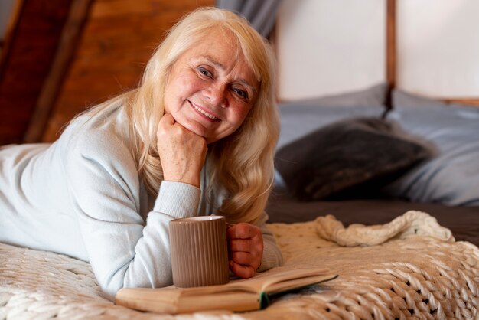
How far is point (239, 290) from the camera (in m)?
0.95
